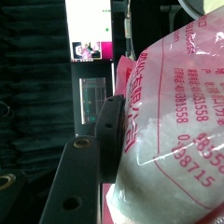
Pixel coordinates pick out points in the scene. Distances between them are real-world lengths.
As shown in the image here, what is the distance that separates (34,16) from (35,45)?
39.5cm

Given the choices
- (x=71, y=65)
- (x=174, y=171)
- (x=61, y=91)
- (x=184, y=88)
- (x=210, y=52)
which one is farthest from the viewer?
(x=61, y=91)

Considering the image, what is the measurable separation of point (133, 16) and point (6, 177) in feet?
4.402

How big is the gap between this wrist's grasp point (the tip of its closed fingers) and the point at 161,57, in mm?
40

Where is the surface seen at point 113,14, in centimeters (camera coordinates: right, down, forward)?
(2.1, -104.8, 218.5)

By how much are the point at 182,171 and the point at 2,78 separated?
11.163 ft

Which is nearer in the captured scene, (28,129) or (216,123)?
(216,123)

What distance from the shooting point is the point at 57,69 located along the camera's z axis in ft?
9.773

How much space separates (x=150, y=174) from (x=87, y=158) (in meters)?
0.024

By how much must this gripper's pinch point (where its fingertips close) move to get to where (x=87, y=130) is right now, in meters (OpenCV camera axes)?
(-0.290, 0.201, 2.206)

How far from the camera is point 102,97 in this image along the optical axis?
2.254 meters

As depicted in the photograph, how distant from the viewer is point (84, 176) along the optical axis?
0.213 feet

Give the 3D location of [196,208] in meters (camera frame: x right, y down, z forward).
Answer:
(0.029, 0.033, 0.066)

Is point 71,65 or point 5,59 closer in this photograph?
point 71,65

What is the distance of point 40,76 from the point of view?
9.880 ft

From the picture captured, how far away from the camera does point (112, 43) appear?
217.9 cm

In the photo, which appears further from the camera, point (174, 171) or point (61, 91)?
point (61, 91)

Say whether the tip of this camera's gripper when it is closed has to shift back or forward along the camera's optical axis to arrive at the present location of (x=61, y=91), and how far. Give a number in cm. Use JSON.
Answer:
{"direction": "forward", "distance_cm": 290.1}

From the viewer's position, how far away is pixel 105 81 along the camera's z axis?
2231mm

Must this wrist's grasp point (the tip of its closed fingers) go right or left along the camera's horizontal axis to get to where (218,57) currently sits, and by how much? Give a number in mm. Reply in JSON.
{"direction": "right", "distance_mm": 36}

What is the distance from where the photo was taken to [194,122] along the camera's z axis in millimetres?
72

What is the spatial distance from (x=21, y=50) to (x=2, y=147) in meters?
1.434

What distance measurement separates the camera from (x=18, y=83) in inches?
120.03

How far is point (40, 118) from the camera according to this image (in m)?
3.085

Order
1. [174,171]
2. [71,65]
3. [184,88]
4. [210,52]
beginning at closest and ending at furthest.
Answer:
[174,171]
[184,88]
[210,52]
[71,65]

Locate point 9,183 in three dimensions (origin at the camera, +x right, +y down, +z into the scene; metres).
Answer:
(-0.031, 0.022, 0.066)

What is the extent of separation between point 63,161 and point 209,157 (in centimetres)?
5.0
